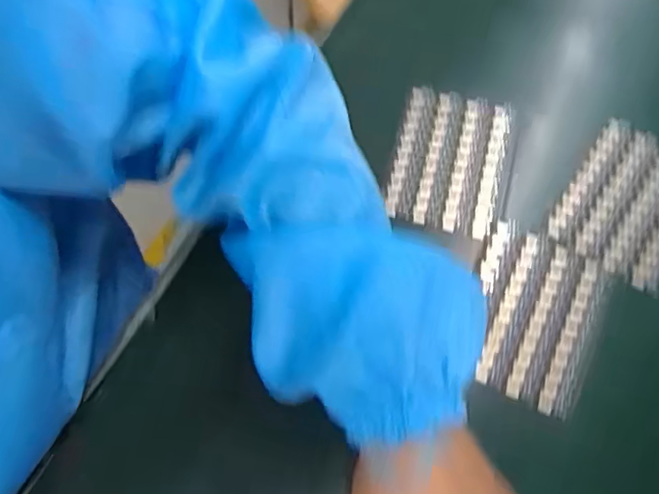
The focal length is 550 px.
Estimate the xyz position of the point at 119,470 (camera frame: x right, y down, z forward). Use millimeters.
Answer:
(-150, 160, 389)

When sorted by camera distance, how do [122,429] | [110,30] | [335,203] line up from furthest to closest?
[122,429]
[335,203]
[110,30]

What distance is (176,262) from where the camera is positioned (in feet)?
1.15

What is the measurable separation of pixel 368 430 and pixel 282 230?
0.327 feet

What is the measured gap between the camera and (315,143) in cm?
26.7

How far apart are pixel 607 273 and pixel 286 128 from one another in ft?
0.75

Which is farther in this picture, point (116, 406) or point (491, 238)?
point (116, 406)

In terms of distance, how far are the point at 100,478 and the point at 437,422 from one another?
0.866ft

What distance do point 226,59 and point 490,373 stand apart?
0.23 metres

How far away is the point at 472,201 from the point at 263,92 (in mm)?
171

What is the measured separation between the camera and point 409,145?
38.3 centimetres

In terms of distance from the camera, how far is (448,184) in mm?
373

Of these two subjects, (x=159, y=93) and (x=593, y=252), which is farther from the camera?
(x=593, y=252)

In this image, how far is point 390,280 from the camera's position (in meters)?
0.24

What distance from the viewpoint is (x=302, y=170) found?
0.860 feet

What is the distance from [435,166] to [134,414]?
0.30m

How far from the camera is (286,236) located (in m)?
0.26

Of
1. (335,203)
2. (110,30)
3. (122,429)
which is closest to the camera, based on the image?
(110,30)

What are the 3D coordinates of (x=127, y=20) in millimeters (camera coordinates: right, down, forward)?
(-84, -95, 228)

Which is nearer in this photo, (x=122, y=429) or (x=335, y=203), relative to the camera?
(x=335, y=203)

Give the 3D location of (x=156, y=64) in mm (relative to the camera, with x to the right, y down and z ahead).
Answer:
(-77, -81, 242)

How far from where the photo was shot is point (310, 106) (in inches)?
10.64

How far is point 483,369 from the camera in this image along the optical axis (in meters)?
0.33
